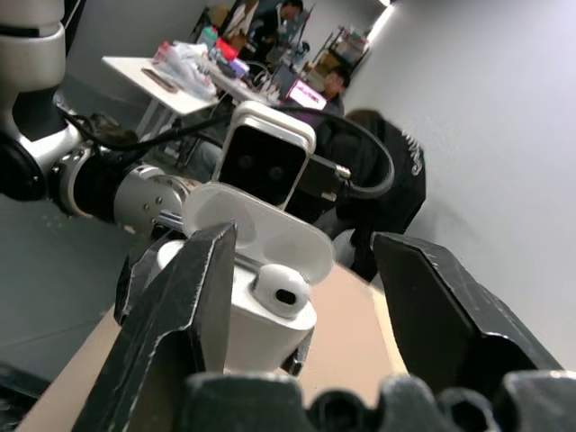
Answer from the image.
- what's the real distance the earbuds at column 277, row 288 to the spot at column 173, row 183
Use a full sentence.
- The real-world distance between the earbuds at column 277, row 288 and the spot at column 173, row 183 is approximately 0.167 m.
- what's the real distance the spot at column 183, row 187 to the spot at column 51, row 94
Use a full sentence.
- The real-world distance between the spot at column 183, row 187 and the spot at column 51, row 94 is approximately 0.118 m.
- what's the real distance the spot at column 16, row 42 to the spot at column 497, row 372
Use a full sentence.
- The real-world distance between the spot at column 16, row 42 and the spot at column 497, row 372 is approximately 0.291 m.
